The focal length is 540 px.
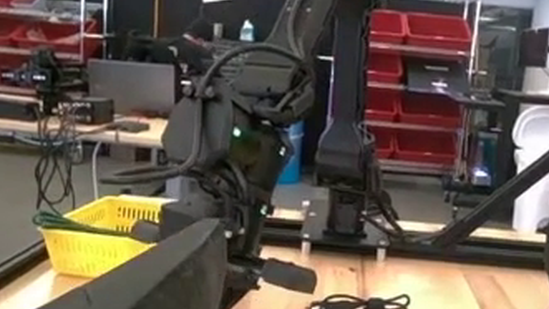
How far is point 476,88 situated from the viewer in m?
3.857

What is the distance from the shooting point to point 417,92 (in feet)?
13.108

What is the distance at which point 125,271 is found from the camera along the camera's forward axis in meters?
0.082

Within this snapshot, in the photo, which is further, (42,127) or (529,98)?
(529,98)

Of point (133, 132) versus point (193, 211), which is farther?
point (133, 132)

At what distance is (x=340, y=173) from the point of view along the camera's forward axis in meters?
0.739

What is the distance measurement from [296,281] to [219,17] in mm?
4591

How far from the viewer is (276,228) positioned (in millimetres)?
809

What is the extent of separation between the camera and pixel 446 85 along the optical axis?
12.868 feet

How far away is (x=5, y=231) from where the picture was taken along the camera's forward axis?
10.247 feet

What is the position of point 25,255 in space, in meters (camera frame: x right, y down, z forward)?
(-0.284, 0.116, 0.658)

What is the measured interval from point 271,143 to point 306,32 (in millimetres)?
138

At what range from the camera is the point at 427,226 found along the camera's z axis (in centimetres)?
89.0

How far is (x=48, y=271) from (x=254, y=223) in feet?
0.938

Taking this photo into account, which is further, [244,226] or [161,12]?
[161,12]

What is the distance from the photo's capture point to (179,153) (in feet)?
1.488

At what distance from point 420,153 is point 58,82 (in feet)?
8.848

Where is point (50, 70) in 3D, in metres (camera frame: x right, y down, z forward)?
(-0.862, -0.327, 2.208)

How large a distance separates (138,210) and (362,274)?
314 mm

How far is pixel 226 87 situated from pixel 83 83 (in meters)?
2.101

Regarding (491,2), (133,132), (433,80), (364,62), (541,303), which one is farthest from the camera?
(491,2)

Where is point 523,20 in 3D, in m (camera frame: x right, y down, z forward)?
(2.189, -1.179, 4.475)

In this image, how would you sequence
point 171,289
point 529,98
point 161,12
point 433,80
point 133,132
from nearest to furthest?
1. point 171,289
2. point 133,132
3. point 529,98
4. point 433,80
5. point 161,12
